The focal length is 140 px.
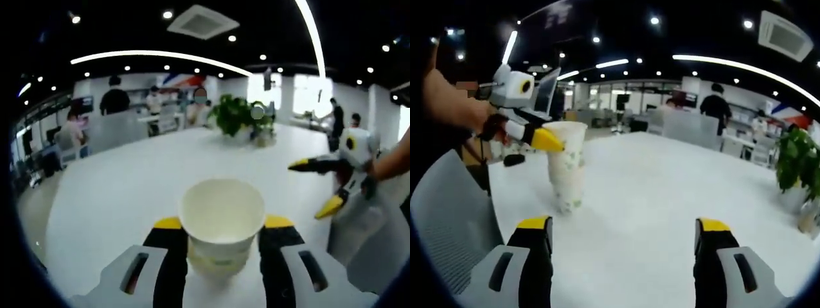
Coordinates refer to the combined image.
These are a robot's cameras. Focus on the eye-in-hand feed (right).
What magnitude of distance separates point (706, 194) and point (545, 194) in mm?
451

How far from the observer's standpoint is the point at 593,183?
390 millimetres

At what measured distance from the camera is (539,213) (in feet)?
0.814

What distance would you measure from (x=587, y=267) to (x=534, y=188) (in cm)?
26.0

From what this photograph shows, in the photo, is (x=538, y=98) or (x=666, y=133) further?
(x=666, y=133)

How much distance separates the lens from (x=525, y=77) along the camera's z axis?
18.5cm

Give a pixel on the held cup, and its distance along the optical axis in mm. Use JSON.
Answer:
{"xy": [566, 142], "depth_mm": 203}

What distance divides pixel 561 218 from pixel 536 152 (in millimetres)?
449

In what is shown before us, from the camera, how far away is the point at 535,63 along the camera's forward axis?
150.23 inches

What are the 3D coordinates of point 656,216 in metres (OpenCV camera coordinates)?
(0.089, 0.134, 0.276)

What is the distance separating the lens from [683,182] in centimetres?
42.4

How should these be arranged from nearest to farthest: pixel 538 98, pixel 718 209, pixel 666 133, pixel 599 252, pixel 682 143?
pixel 599 252 → pixel 718 209 → pixel 538 98 → pixel 682 143 → pixel 666 133

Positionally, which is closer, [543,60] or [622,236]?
[622,236]

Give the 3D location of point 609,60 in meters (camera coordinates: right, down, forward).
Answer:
(-0.222, -3.290, 4.167)

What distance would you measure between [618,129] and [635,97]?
5.487 feet

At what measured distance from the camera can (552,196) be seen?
12.32 inches

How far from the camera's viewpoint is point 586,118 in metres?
5.396

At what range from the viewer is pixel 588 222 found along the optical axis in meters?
0.248

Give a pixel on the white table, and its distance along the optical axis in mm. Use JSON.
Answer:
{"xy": [668, 194], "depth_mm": 353}
